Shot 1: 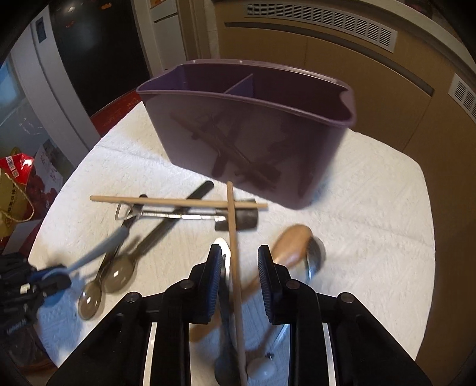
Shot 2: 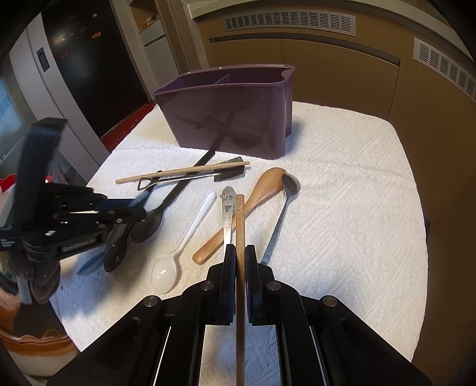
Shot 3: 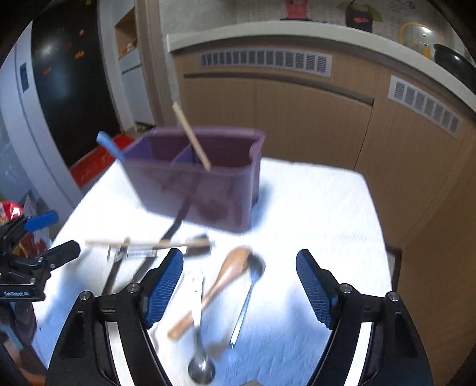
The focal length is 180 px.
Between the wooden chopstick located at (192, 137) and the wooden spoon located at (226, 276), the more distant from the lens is the wooden chopstick.
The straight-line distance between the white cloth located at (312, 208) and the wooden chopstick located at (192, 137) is two hundred four millimetres.
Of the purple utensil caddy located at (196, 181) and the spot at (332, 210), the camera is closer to the purple utensil caddy located at (196, 181).
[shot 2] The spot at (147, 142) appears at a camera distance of three hundred twenty-nine millimetres.
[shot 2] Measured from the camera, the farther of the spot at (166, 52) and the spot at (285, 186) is the spot at (166, 52).
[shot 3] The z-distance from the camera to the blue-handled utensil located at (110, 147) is one hundred ninety-one millimetres.
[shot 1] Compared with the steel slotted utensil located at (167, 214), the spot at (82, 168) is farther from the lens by fifty-six millimetres.
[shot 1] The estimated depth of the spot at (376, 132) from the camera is four hundred fifty-four millimetres.
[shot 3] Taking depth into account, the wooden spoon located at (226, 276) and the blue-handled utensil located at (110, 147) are two hundred twenty-two millimetres apart.
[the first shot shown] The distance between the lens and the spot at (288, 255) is one hundred forty-eight millimetres.
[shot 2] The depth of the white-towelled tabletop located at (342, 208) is one hundred eighty millimetres.
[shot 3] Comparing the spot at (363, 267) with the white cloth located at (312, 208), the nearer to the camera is the spot at (363, 267).
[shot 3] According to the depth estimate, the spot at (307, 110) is five hundred fifty-seven millimetres from the camera.
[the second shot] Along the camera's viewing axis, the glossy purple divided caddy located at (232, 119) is two hundred four millimetres out.
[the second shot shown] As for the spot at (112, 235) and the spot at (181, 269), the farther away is the spot at (112, 235).
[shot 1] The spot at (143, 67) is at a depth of one thousand five hundred twenty millimetres.
